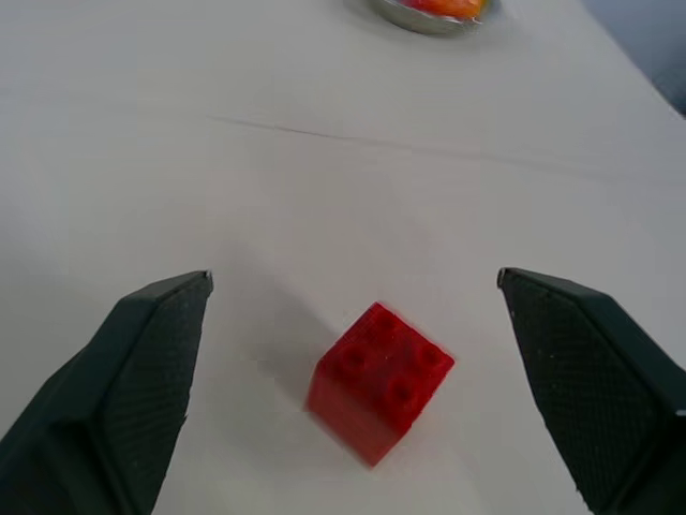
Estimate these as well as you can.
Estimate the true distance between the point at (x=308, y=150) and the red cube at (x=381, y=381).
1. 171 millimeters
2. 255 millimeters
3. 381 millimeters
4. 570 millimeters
1.
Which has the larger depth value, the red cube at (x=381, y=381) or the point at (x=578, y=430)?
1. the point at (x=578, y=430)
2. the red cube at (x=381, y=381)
2.
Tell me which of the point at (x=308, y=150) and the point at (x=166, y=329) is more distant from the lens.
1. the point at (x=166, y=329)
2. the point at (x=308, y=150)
2.
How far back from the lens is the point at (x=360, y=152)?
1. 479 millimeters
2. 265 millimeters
2.
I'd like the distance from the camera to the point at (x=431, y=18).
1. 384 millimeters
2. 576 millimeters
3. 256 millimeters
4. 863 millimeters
1.
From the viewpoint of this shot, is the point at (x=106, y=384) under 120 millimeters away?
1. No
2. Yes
2.
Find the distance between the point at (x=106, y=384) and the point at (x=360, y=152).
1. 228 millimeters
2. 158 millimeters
1.
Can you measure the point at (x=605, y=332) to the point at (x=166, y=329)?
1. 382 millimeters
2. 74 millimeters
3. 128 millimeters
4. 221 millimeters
2.
